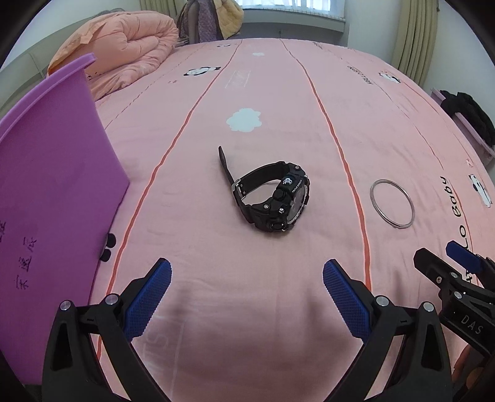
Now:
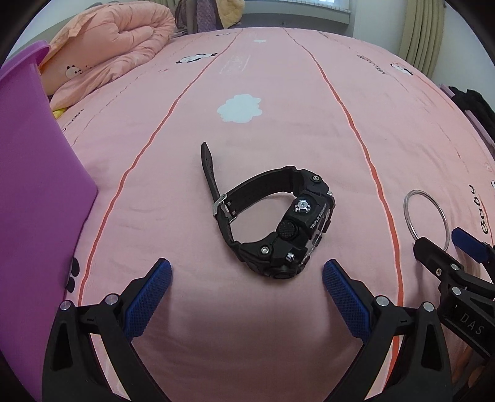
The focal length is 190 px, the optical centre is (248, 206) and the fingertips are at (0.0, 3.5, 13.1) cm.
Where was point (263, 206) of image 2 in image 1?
[264, 189]
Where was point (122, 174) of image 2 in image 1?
[153, 169]
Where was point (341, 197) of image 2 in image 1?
[318, 183]
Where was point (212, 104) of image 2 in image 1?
[221, 116]
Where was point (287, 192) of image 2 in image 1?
[279, 179]
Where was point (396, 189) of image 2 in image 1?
[364, 178]
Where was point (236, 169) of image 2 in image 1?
[244, 165]
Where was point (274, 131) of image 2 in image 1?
[271, 138]
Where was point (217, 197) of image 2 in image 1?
[232, 182]
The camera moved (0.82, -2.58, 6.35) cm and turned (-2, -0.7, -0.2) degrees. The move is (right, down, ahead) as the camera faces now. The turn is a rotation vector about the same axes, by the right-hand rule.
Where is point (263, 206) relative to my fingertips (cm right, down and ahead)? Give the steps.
In image 1: (264, 189)
Lens distortion: small
With the camera's turn undone = (264, 189) rotated by (2, 0.7, 0.2) degrees = (266, 182)
Shift in y = 182 - 206 = -24 px
Pixels from centre = 182 - 206 = -24 px
Depth = (focal length * move down - pixels from centre * move ahead) / shift = (190 * (-2.58) - (-24) * 6.35) / (-24) = (-490.2 - (-152.4)) / (-24) = -337.8 / (-24) = 14.1 cm
Right of the camera = (x - centre x) * depth / focal length = (263 - 248) * 14.1 / 190 = 1.1 cm
Down from the camera = (y - centre y) * depth / focal length = (206 - 206) * 14.1 / 190 = 0.0 cm
Offset = (right, down, depth) - fingertips = (1.1, 0.0, 14.1) - (0.0, 3.5, 13.1) = (1.1, -3.5, 1.0) cm
Between the fingers? no
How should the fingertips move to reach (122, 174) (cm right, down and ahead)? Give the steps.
In image 1: (153, 169)
Lens distortion: too large to triangulate
Depth ≈ 17.6 cm
Right of the camera ≈ -13.9 cm
Down from the camera ≈ -3.6 cm
Offset = (right, down, depth) - fingertips = (-13.9, -3.6, 17.6) - (0.0, 3.5, 13.1) = (-13.9, -7.1, 4.5) cm
Between the fingers? no
